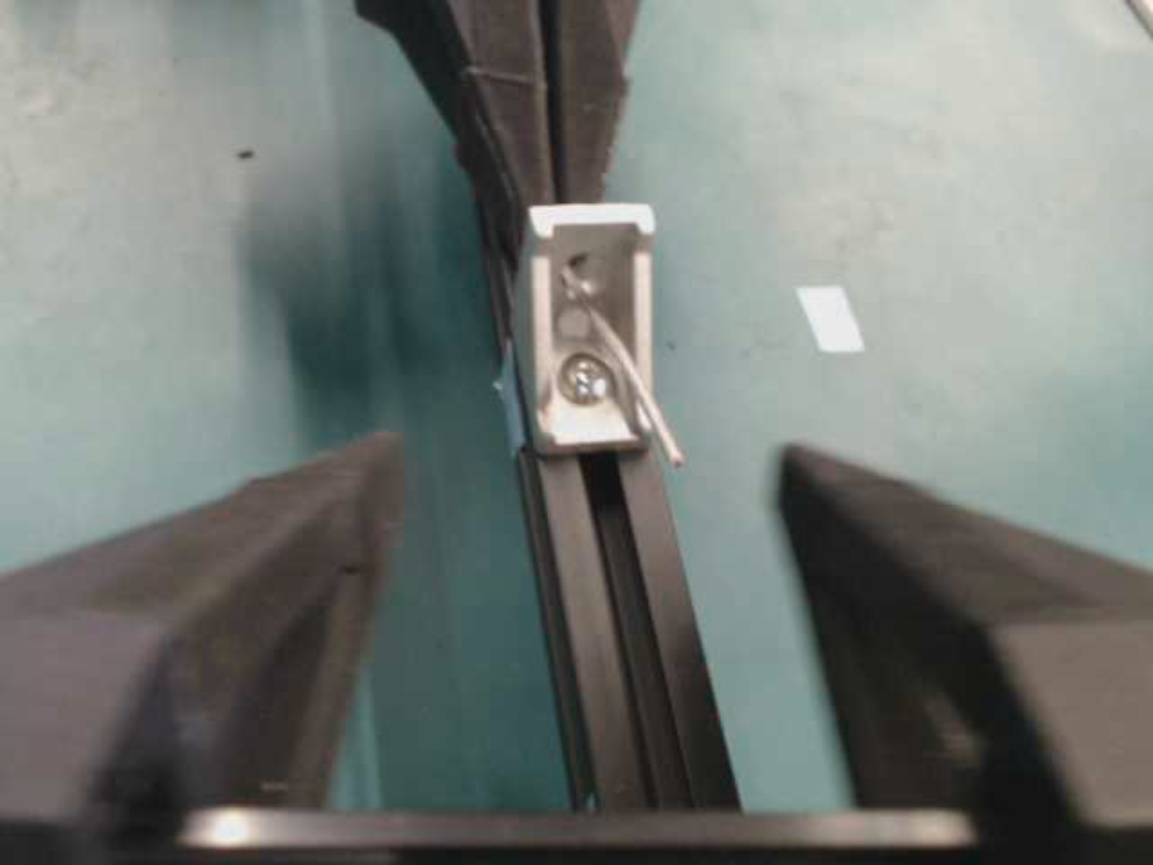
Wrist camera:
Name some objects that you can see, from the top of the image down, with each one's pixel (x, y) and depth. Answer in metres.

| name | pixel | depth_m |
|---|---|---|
| silver metal bracket | [582, 310] | 0.186 |
| white paper piece | [835, 328] | 0.252 |

